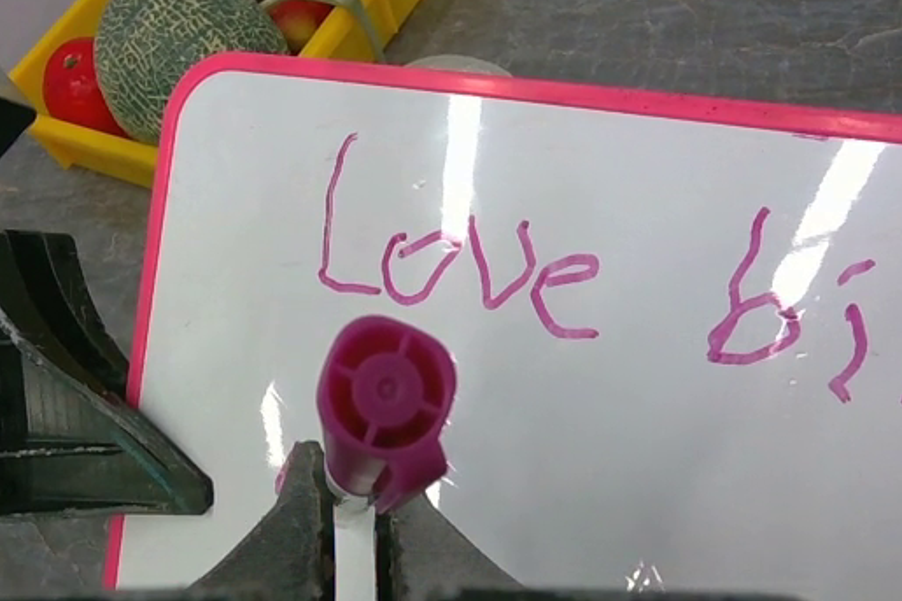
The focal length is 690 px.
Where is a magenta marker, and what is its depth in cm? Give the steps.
Pixel: (389, 375)
Endpoints: (317, 407), (446, 422)
Size in pixels = sqrt((446 - 317)^2 + (422 - 407)^2) = 130 px
Real size ≈ 1.2 cm
Depth = focal length * real size / size in pixels = 690 * 1.2 / 130 = 6.4 cm
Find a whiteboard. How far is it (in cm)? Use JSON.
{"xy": [676, 300], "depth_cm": 17.3}
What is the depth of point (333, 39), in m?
0.418
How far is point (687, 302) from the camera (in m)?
0.172
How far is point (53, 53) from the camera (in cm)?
47.3
